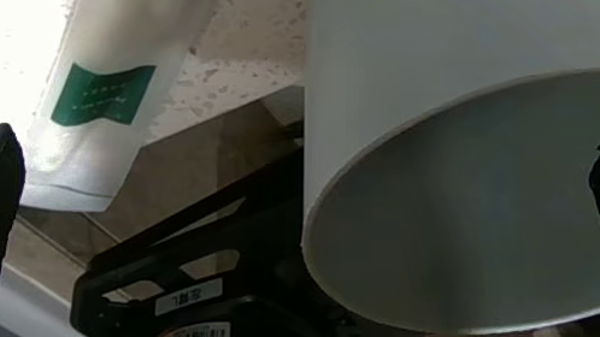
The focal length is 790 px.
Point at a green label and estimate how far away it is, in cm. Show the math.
Location: (98, 94)
Opposite edges: (61, 94), (144, 96)
Apparent size = √((144 - 61)² + (96 - 94)²) = 83 px
True size ≈ 2.7 cm
Distance = focal length · true size / apparent size = 790 · 2.7 / 83 = 25.7 cm
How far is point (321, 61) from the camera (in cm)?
14.3
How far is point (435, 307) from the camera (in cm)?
16.1
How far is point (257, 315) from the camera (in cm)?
38.8
